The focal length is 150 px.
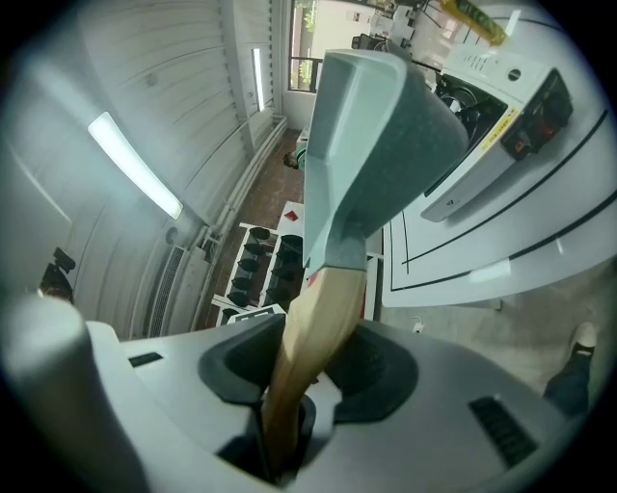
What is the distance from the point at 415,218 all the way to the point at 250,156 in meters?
3.66

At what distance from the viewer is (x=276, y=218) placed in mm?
2649

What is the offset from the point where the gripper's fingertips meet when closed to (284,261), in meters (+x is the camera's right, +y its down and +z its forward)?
(-0.274, 0.153, 1.597)

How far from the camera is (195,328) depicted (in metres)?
1.75

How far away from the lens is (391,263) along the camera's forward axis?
427 millimetres

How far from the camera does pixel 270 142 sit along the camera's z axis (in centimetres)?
302.4

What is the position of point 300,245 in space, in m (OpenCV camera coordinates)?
(-0.103, 0.012, 1.816)

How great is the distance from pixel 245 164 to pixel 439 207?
145.48 inches

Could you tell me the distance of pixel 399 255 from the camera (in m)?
0.40

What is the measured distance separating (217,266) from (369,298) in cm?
237.9

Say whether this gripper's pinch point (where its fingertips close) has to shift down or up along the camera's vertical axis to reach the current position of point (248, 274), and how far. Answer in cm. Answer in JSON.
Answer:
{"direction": "down", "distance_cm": 31.9}

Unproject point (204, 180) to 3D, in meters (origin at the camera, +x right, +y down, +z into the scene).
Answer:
(-1.642, -1.010, 1.910)

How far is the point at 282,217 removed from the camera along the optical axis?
1.94 metres

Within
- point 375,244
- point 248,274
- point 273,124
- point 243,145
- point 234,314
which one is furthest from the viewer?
point 273,124

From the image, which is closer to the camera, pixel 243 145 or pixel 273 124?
pixel 243 145

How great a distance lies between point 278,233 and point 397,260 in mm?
1547

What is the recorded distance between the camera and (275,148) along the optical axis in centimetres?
342.1

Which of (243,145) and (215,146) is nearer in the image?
(215,146)

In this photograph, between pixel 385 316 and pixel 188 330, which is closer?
pixel 385 316

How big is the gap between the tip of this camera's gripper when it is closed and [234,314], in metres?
1.67

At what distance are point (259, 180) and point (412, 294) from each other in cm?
334.2

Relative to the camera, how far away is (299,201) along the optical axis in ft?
9.26

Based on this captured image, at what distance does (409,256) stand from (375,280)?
1526 millimetres

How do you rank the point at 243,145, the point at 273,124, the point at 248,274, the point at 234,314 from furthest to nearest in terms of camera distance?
the point at 273,124
the point at 243,145
the point at 248,274
the point at 234,314

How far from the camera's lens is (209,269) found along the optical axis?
6.828 ft

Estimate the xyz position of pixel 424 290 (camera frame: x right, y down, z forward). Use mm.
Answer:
(260, 104, 267)

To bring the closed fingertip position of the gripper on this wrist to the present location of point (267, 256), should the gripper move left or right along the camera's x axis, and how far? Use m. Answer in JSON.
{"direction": "left", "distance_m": 0.625}
